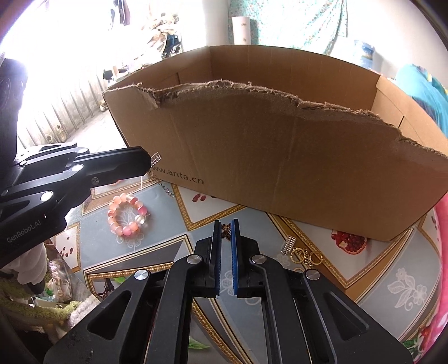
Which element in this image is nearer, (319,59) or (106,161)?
(106,161)

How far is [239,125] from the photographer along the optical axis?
0.090 metres

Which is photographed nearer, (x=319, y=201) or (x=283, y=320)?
(x=283, y=320)

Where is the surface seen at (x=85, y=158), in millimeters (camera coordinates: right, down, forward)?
(-89, -16, 77)

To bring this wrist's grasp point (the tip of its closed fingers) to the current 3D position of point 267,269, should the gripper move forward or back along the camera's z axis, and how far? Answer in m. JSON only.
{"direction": "back", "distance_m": 0.059}

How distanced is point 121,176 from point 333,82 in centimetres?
30.2

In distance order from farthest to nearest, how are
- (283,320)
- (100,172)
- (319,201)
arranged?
1. (319,201)
2. (100,172)
3. (283,320)

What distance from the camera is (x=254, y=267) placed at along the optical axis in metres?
0.074

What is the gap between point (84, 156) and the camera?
8.0 cm

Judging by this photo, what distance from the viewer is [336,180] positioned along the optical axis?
93 mm

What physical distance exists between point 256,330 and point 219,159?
126 millimetres

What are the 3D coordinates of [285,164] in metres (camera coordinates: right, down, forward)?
(0.035, -0.012, 0.101)

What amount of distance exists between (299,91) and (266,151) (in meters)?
0.220

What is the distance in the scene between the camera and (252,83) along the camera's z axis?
262 mm

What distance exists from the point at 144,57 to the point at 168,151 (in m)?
1.872

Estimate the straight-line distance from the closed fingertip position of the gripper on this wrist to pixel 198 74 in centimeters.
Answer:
23.5

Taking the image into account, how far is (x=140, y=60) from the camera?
1.250 meters

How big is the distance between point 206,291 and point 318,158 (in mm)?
89

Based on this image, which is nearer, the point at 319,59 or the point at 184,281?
the point at 184,281

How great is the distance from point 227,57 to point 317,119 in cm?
25.8

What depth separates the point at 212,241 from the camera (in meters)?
0.095

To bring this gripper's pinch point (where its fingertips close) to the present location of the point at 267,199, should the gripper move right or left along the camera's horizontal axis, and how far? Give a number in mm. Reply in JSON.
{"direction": "right", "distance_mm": 29}

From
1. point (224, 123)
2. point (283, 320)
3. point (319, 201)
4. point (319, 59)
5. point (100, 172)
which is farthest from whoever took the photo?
point (319, 59)

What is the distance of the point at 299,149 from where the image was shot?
3.48 inches

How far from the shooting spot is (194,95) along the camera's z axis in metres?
0.082

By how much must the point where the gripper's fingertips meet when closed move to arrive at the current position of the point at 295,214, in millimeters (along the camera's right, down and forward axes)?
(55, -11, 7)

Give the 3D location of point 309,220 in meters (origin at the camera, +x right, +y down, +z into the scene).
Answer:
(0.069, 0.031, 0.135)
